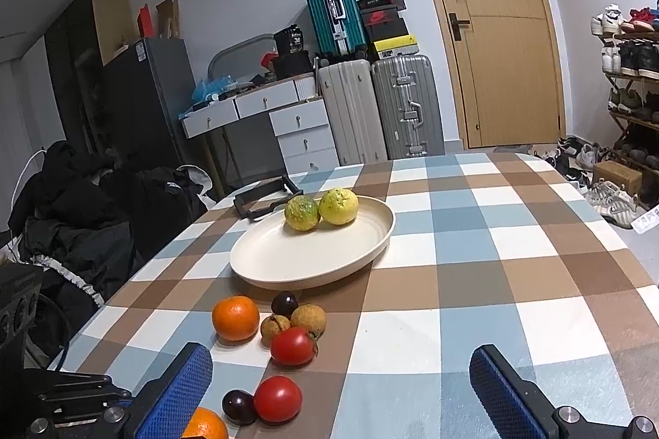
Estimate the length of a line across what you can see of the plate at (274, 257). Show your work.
True size ≈ 18.7 cm
Edges: (230, 259), (391, 232)
Size in the image = √((391 - 230)² + (259 - 232)²) = 163 px
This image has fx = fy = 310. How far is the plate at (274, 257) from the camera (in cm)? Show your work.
Depth = focal length × true size / size in the image = 310 × 18.7 / 163 = 35.6 cm
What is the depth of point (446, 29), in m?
1.671
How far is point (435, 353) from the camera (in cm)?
20.5
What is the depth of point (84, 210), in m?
0.594
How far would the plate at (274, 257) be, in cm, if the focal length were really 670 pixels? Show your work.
Depth = focal length × true size / size in the image = 670 × 18.7 / 163 = 76.9 cm
